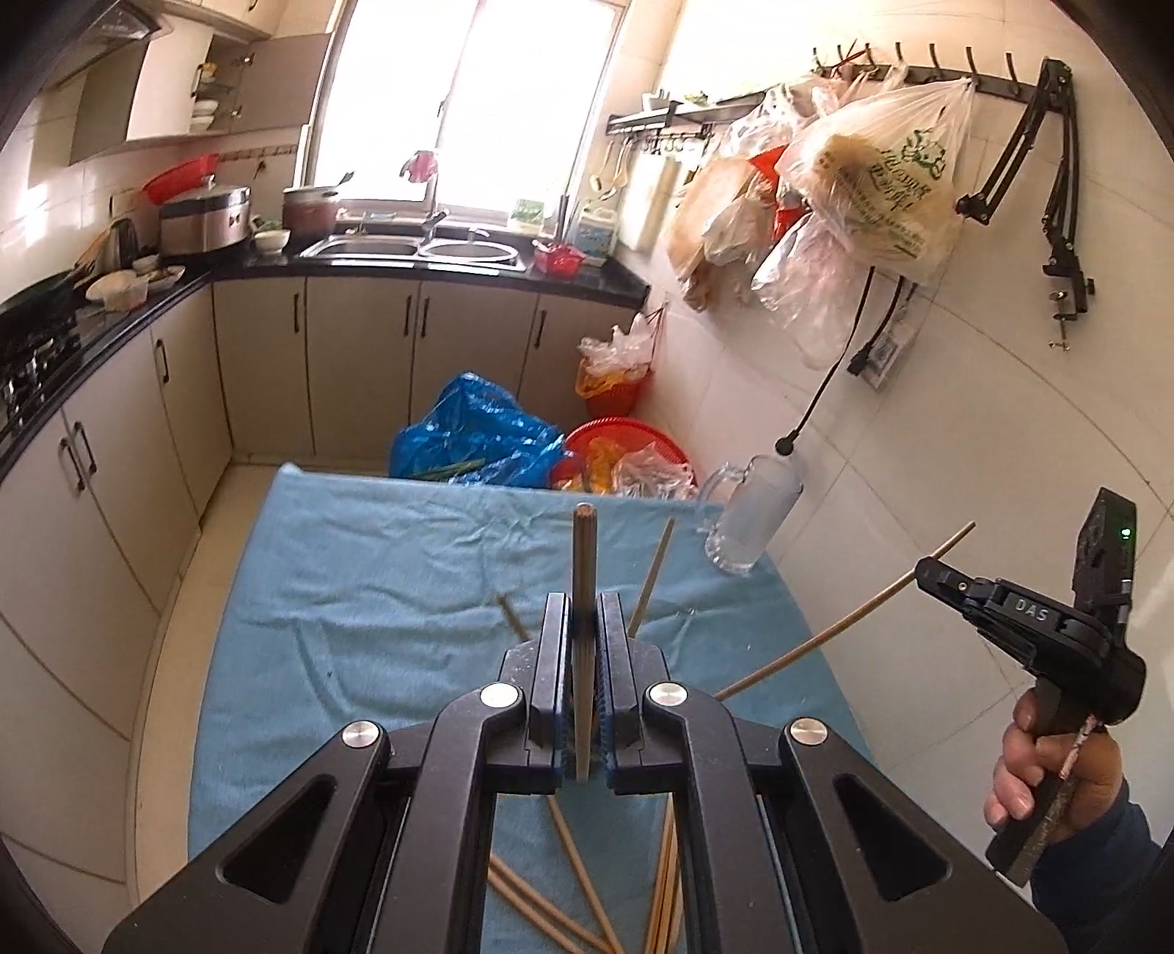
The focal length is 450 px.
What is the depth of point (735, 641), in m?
0.508
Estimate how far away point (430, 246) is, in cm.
137.0
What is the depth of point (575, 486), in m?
0.907
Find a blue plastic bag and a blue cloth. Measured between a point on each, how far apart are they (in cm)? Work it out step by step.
Blue plastic bag: pixel (475, 439), depth ≈ 90.1 cm
Blue cloth: pixel (360, 607), depth ≈ 40.9 cm
Difference in the image plane ≈ 22.4 cm
Depth difference = 90.1 - 40.9 = 49.2 cm
Total distance = √(difference in the image plane² + depth difference²) = √(22.4² + 49.2²) = 54.1 cm
